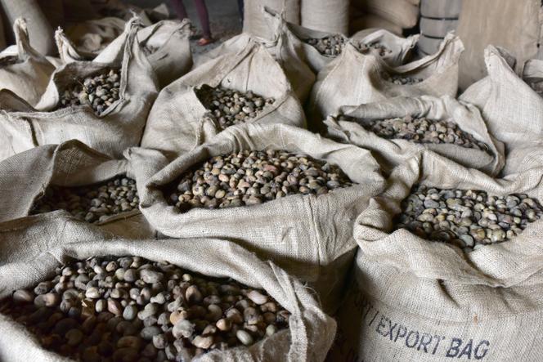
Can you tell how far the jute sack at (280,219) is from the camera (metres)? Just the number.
1.53
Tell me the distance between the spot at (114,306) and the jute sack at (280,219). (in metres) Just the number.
0.42
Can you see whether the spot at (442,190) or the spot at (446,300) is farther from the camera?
spot at (442,190)
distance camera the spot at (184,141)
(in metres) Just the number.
2.00
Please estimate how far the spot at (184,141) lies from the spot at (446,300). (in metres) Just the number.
0.92
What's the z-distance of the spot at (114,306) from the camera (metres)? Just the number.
1.34
